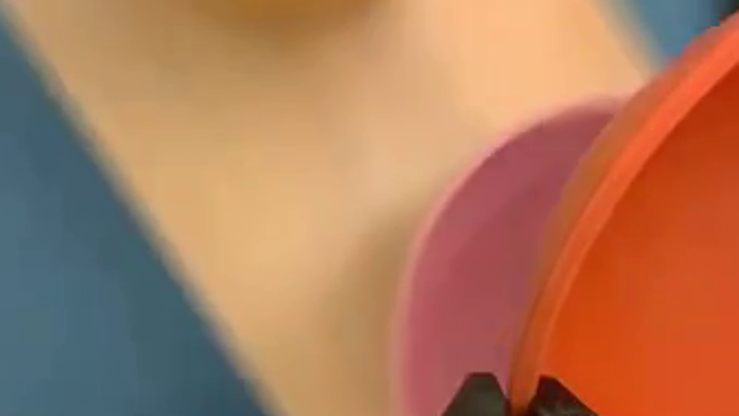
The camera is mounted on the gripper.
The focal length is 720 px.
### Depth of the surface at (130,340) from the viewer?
That's 33.2 cm.

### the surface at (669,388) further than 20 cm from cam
No.

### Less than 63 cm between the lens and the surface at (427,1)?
Yes.

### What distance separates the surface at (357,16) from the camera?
The depth is 29.7 cm.

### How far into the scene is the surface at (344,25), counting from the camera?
Roughly 29.5 cm.

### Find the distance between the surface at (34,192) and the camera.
The surface at (34,192) sits about 33.9 cm away.

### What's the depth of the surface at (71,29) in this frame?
Roughly 27.1 cm from the viewpoint.

